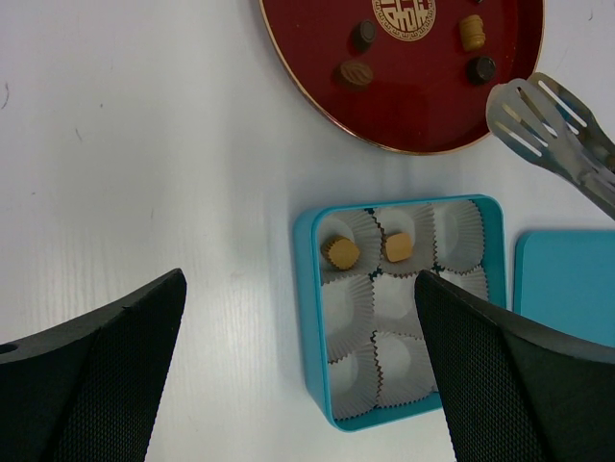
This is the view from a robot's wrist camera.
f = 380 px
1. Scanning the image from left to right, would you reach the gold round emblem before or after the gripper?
after
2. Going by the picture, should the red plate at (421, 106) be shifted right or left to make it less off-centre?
left
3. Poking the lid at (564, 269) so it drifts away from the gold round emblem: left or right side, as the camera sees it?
left
